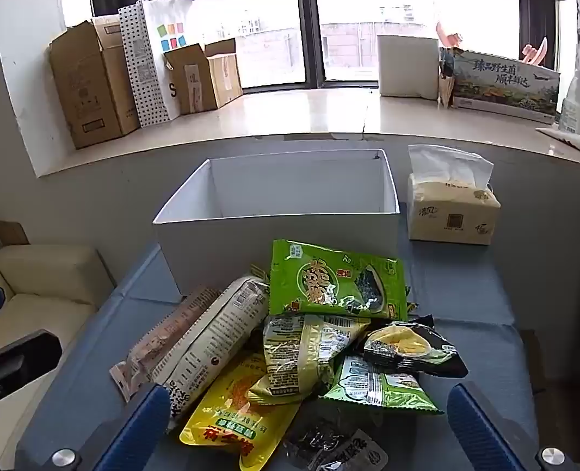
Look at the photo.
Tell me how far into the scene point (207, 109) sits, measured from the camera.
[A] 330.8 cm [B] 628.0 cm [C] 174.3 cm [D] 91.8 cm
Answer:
D
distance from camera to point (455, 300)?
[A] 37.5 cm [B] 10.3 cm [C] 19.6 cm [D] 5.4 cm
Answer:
A
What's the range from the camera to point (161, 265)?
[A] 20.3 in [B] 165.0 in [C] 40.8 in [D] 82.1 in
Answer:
A
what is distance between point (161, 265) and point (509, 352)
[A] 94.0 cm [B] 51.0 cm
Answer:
B
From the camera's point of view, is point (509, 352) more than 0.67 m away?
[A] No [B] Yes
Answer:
A
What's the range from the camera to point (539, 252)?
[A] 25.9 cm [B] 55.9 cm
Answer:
B
